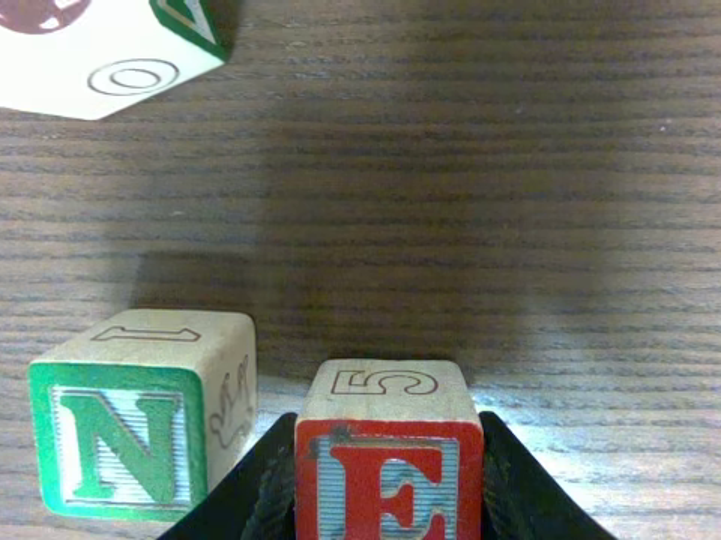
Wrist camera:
<question>What's the range from the camera to the surface at column 517, row 209 (centimetres)? No need to be exact. Digits only.</question>
<answer>10</answer>
<question>What's the distance from my viewpoint to the pale cube at column 75, row 54 (centimetres)? No need to be exact. Digits only.</question>
<answer>7</answer>
<question>Quick one: depth of the surface at column 32, row 317 (centimetres)? No need to be exact. Digits only.</question>
<answer>11</answer>
<question>Find the distance between the surface at column 361, row 54 and the camera. Measure in centimetres. No need to be exact. Digits only.</question>
<answer>10</answer>
<question>Guess how far the surface at column 287, row 272 is from the lens. Measure in centimetres. No need to be exact. Digits only.</question>
<answer>11</answer>
<question>What distance is the surface at column 708, row 27 from the camera at (centimetres)? No need to be exact. Digits only.</question>
<answer>9</answer>
